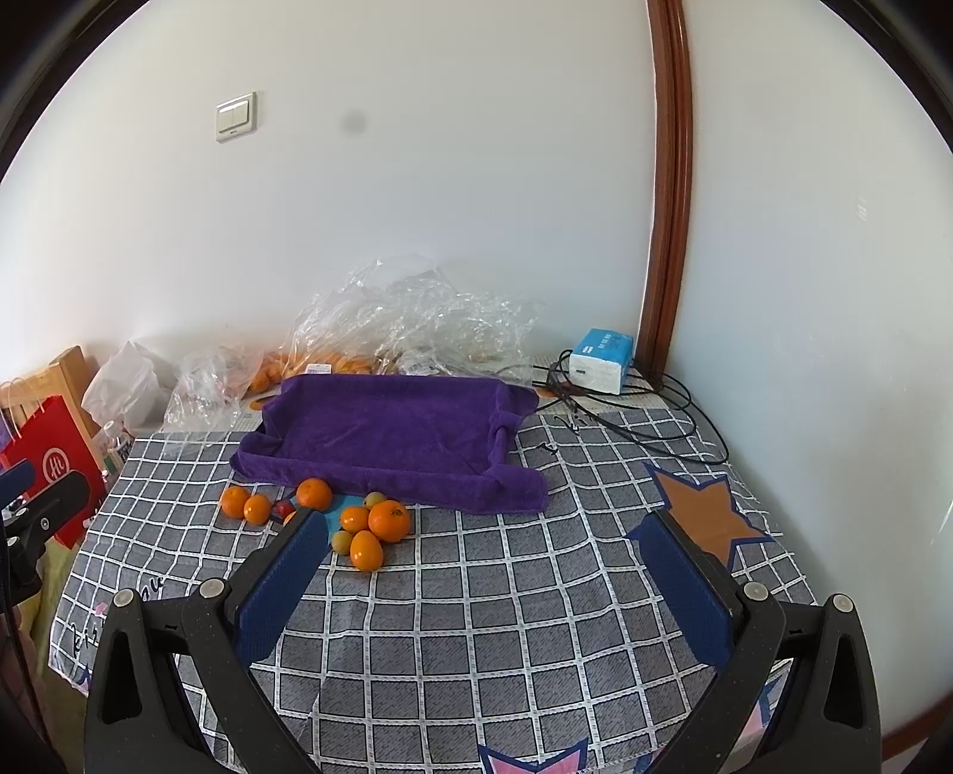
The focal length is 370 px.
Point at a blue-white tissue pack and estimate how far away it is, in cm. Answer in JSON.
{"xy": [600, 359], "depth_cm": 55.3}
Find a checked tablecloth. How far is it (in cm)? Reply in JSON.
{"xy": [488, 595], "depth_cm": 29.4}
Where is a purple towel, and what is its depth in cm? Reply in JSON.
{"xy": [386, 434], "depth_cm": 47.2}
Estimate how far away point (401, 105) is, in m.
0.448
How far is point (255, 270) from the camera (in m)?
0.559
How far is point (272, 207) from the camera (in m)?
0.506
